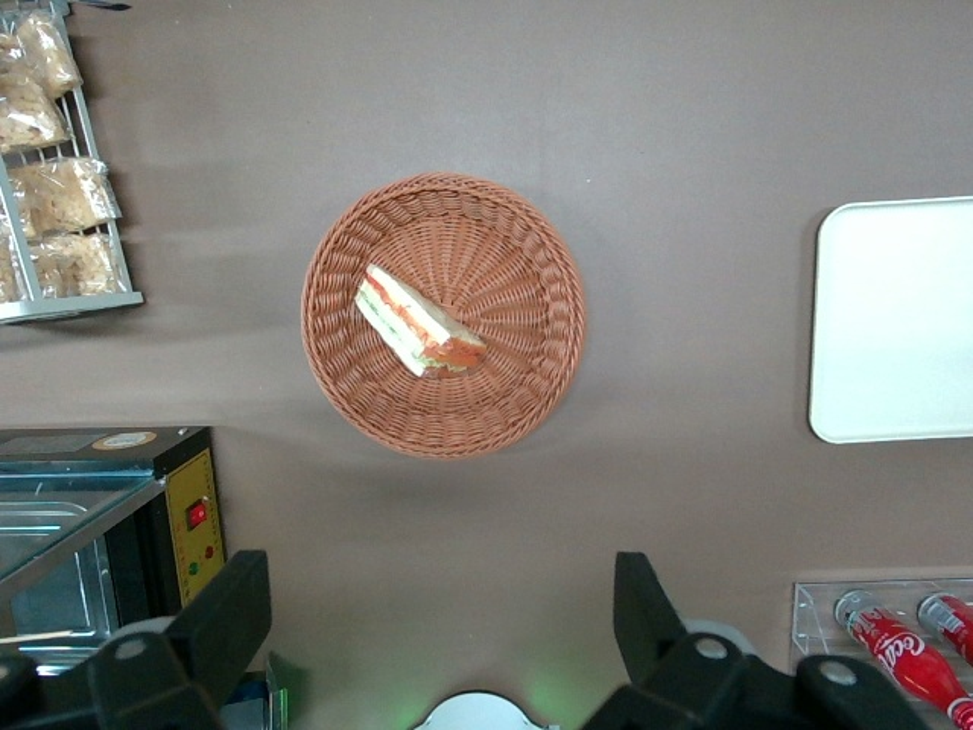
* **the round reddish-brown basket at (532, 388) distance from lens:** 64 centimetres.
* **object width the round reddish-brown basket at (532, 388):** 29 centimetres.
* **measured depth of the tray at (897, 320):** 65 centimetres.
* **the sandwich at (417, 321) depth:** 55 centimetres.
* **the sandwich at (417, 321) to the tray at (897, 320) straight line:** 53 centimetres.
